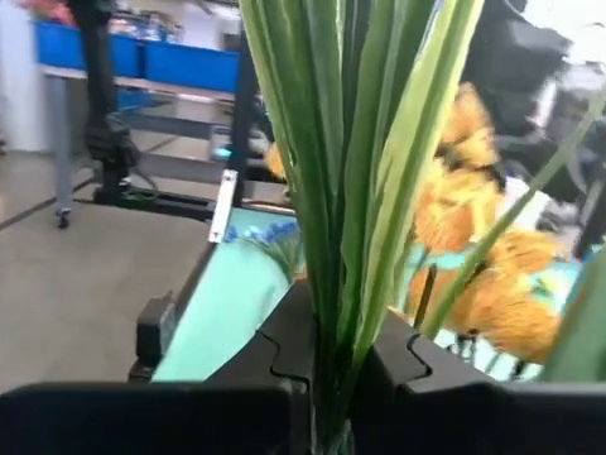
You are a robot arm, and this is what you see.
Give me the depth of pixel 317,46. 6.9 cm
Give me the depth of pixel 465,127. 33.0 cm
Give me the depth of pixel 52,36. 207.2 cm
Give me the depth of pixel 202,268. 63.7 cm
